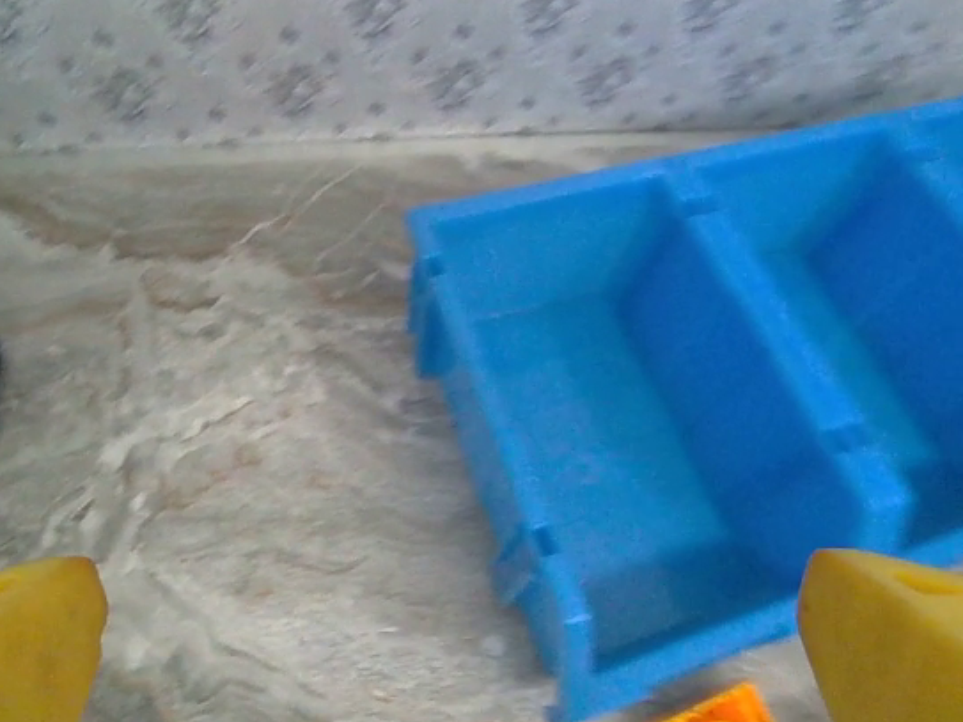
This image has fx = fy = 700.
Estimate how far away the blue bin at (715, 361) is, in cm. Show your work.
True span ≈ 24.7 cm
Edge pixels: (691, 154), (788, 634)
Span in the image = sqrt((788 - 691)^2 + (634 - 154)^2) = 490 px
Distance from the camera = focal length * true span / span in the image = 700 * 24.7 / 490 = 35.3 cm
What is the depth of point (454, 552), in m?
0.376
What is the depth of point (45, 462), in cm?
38.2
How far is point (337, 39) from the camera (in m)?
0.463
